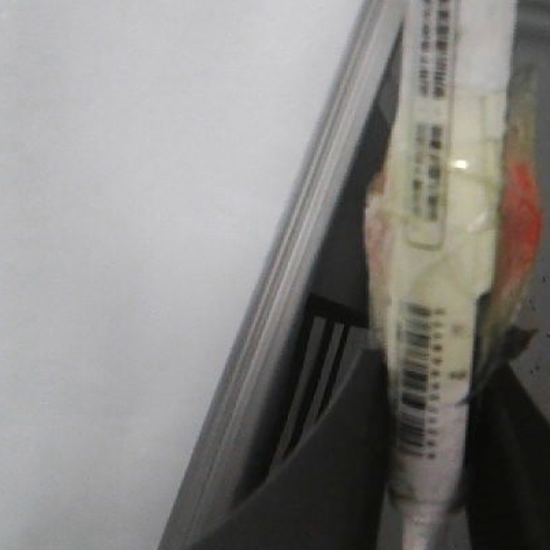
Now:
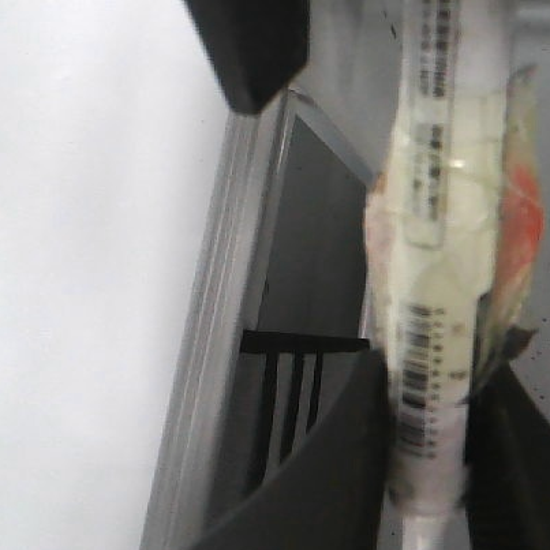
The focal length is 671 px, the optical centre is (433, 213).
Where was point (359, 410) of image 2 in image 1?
on the gripper
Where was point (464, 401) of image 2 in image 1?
moved
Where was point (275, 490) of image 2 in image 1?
on the gripper
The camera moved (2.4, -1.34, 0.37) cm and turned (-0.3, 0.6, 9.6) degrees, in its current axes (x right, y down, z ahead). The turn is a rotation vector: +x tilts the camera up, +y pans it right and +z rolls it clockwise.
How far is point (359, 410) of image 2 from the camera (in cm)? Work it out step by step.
Match in image 1: it moves with the camera, so can't triangulate
Estimated depth: about 9.1 cm
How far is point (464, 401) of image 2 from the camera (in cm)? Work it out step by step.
Match in image 1: it moved, so can't triangulate
Estimated depth: about 10.1 cm
